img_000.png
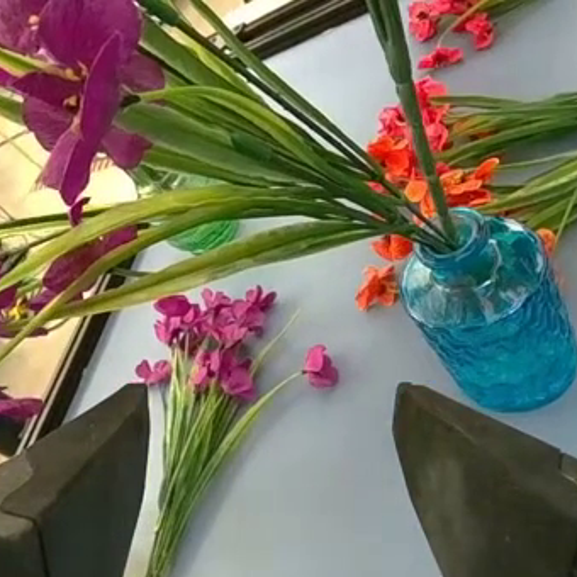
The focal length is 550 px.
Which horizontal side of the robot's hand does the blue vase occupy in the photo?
right

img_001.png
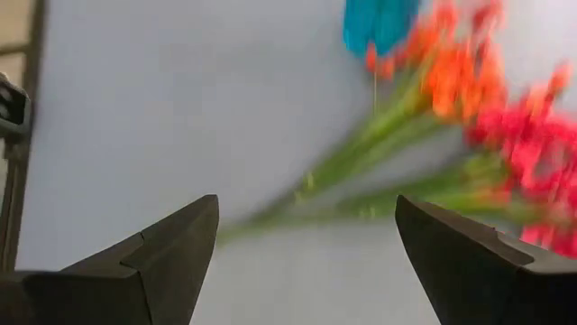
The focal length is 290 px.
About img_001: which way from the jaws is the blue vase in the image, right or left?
right

